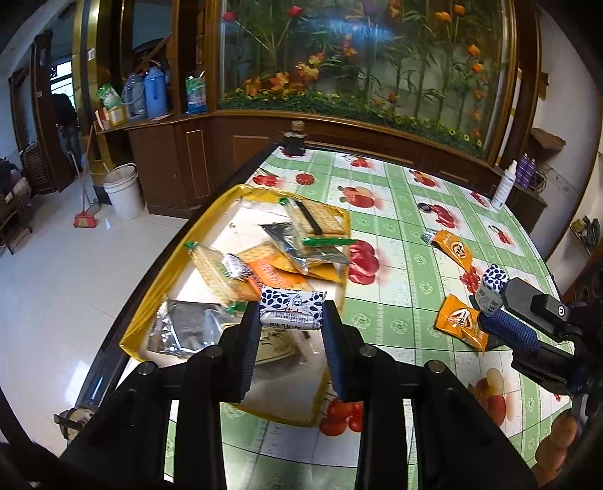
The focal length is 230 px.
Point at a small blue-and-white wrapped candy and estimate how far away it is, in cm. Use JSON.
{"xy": [292, 312], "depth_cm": 11.7}
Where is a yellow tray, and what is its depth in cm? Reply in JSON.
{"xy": [143, 320], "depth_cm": 19.0}
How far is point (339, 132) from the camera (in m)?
1.155
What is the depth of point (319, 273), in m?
0.262
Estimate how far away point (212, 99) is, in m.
1.130
